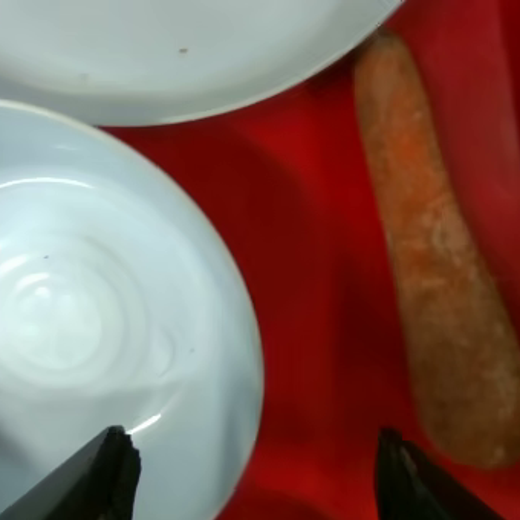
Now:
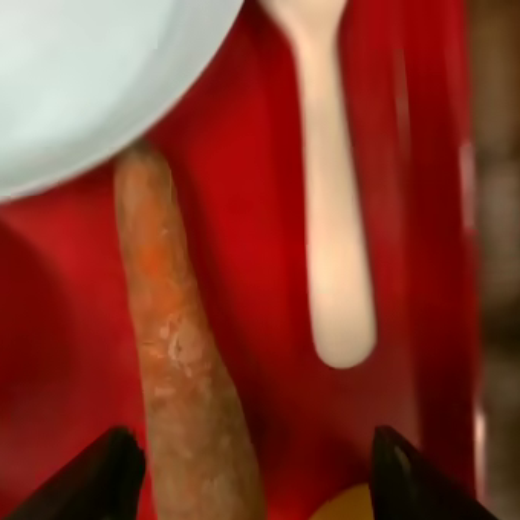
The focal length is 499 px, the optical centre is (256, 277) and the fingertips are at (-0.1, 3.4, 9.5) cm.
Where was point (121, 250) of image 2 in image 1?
[367, 147]
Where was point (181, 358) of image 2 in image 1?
[448, 245]
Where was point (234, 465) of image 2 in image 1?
[512, 354]
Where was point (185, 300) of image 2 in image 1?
[445, 187]
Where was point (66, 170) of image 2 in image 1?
[317, 65]
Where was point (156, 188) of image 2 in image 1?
[407, 74]
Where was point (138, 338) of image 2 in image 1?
[392, 237]
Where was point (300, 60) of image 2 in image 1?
out of view
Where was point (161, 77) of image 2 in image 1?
out of view
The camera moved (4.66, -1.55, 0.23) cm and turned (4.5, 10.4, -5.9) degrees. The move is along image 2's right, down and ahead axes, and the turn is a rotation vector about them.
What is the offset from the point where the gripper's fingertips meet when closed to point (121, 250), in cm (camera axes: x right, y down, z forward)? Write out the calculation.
Match in image 1: (367, 147)
Lens distortion: small
Corrected for the turn = (367, 147) rotated by (-4.5, -10.4, 5.9) degrees = (284, 198)
Parallax in x = 284 - 121 = 163 px
Pixels from centre = 284 - 256 = 28 px
Depth = (focal length * move right - pixels from centre * move ahead) / parallax = (499 * 4.66 - 28 * 0.23) / 163 = (2325.34 - 6.44) / 163 = 2318.9 / 163 = 14.2 cm
Right of the camera = (x - centre x) * depth / focal length = (121 - 256) * 14.2 / 499 = -3.8 cm
Down from the camera = (y - centre y) * depth / focal length = (250 - 277) * 14.2 / 499 = -0.8 cm
From the fingertips = (right, down, depth) - fingertips = (-3.8, -0.8, 14.2) - (-0.1, 3.4, 9.5) = (-3.7, -4.2, 4.7) cm
Between the fingers? no
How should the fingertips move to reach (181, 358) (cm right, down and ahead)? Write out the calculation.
Match in image 1: (448, 245)
Lens distortion: small
Corrected for the turn = (448, 245) rotated by (-4.5, -10.4, 5.9) degrees = (350, 299)
Parallax in x = 350 - 181 = 169 px
Pixels from centre = 350 - 256 = 94 px
Depth = (focal length * move right - pixels from centre * move ahead) / parallax = (499 * 4.66 - 94 * 0.23) / 169 = (2325.34 - 21.62) / 169 = 2303.72 / 169 = 13.6 cm
Right of the camera = (x - centre x) * depth / focal length = (181 - 256) * 13.6 / 499 = -2.0 cm
Down from the camera = (y - centre y) * depth / focal length = (358 - 277) * 13.6 / 499 = 2.2 cm
From the fingertips = (right, down, depth) - fingertips = (-2.0, 2.2, 13.6) - (-0.1, 3.4, 9.5) = (-1.9, -1.2, 4.1) cm
Between the fingers? no
